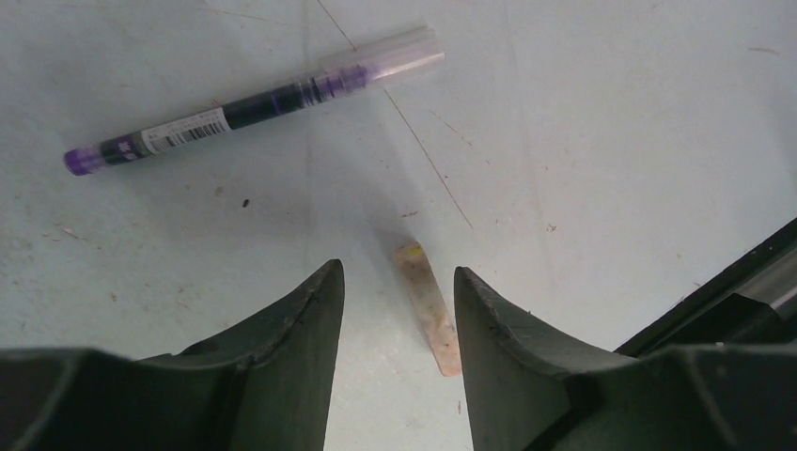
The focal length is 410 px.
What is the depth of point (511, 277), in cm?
17.9
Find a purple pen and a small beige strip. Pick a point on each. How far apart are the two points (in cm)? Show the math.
Purple pen: pixel (254, 99), depth ≈ 14.6 cm
Small beige strip: pixel (428, 305), depth ≈ 15.8 cm
Difference in the image plane ≈ 10.0 cm
Depth difference = 15.8 − 14.6 = 1.2 cm
Straight-line distance = √(difference in the image plane² + depth difference²) = √(10.0² + 1.2²) = 10.1 cm
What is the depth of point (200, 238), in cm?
16.0
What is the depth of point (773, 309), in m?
0.197
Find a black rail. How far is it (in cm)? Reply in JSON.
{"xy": [742, 291], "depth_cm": 19.8}
